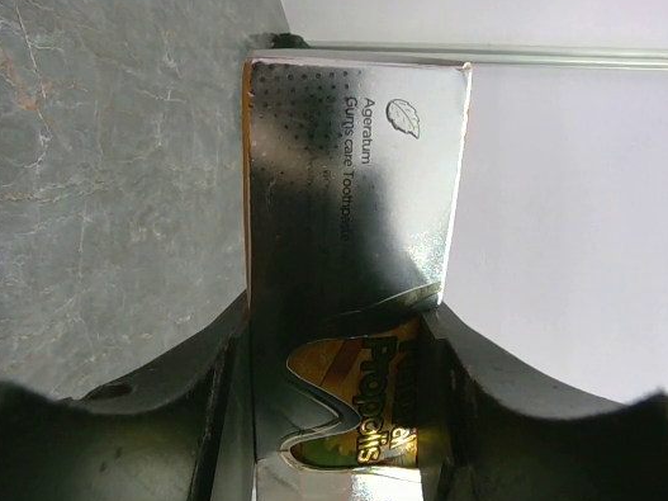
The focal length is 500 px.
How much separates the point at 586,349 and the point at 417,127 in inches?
34.93

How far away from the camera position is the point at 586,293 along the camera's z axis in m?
0.87

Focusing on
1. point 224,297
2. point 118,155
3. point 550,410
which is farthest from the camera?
point 224,297

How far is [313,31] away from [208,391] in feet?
3.05

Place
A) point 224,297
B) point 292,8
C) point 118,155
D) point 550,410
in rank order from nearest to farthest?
point 550,410 → point 118,155 → point 224,297 → point 292,8

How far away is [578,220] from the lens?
880 mm

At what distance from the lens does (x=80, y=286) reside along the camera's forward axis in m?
0.32

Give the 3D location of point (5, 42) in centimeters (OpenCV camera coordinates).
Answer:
(-16.5, -10.4, 24.6)

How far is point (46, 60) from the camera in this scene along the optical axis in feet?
0.91

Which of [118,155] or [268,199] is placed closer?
[268,199]

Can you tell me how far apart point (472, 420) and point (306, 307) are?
1.89 inches

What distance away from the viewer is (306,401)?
0.12 metres

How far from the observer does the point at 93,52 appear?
31.8 cm

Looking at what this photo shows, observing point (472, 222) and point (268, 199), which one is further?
point (472, 222)

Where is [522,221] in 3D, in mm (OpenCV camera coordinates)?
(342, -53, 890)

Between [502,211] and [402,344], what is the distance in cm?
83.6

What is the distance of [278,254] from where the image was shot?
0.348ft

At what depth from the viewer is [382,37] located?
2.992ft

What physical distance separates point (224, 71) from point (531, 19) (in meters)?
0.56

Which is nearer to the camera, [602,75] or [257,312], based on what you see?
[257,312]

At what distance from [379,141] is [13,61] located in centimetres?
24.3

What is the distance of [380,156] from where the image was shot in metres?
0.10

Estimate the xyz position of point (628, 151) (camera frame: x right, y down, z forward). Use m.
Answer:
(0.534, -0.180, 0.879)
